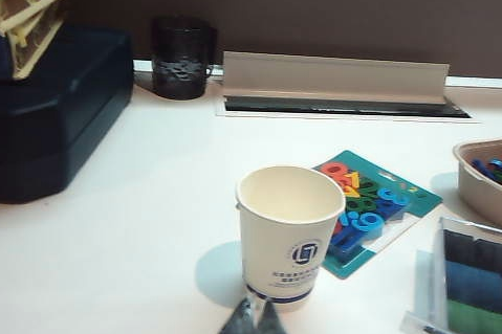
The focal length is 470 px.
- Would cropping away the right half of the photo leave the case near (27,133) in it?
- yes
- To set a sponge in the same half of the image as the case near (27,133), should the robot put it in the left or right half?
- left
